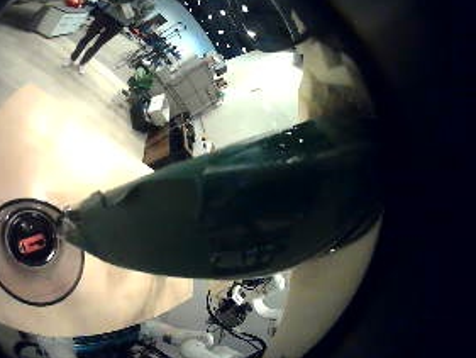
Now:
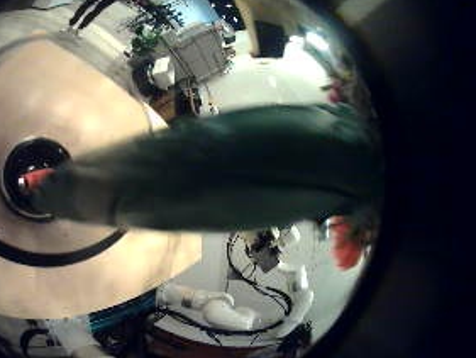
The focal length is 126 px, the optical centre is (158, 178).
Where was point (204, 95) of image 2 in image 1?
[197, 130]
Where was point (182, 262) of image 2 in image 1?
[168, 302]
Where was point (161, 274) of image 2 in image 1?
[146, 311]
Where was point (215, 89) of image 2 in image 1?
[209, 123]
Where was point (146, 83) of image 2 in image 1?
[142, 121]
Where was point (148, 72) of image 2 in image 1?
[144, 109]
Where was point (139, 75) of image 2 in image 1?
[136, 113]
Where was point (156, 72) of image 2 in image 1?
[152, 109]
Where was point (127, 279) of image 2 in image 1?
[110, 315]
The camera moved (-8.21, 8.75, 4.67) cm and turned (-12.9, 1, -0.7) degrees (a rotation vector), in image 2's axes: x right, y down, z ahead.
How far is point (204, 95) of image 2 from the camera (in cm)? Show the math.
Match in image 1: (197, 130)
Lens distortion: too large to triangulate
Depth by eye ≈ 178.1 cm
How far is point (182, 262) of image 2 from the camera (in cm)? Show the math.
Match in image 1: (168, 302)
Lens distortion: too large to triangulate
Depth by eye ≈ 56.6 cm
